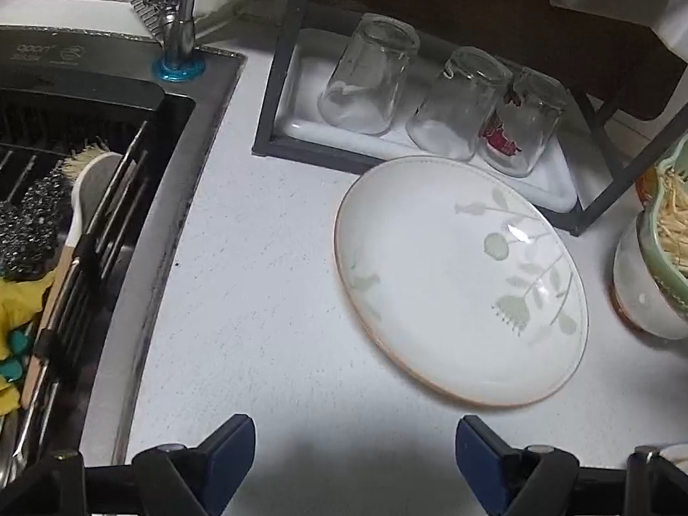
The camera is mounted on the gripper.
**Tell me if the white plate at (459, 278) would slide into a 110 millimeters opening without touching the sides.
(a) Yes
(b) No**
b

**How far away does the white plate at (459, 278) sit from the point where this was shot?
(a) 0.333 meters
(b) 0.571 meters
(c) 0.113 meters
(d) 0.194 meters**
a

